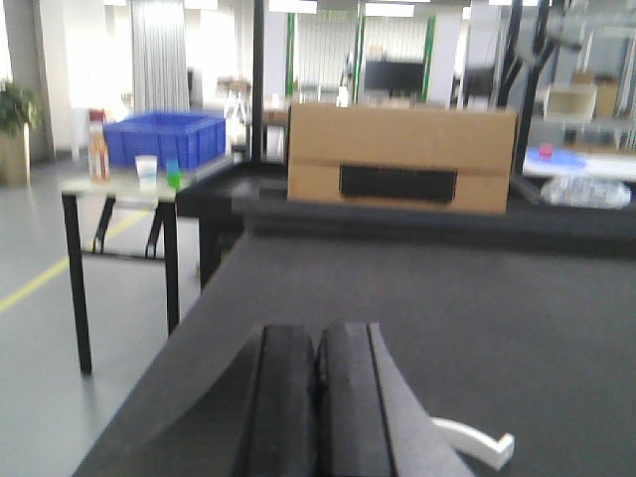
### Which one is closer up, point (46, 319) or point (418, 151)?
Point (418, 151)

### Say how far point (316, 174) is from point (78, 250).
About 102.5 centimeters

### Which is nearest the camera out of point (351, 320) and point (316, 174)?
Point (351, 320)

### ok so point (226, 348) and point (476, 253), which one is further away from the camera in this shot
Point (476, 253)

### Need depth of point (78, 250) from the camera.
About 167.1 centimeters

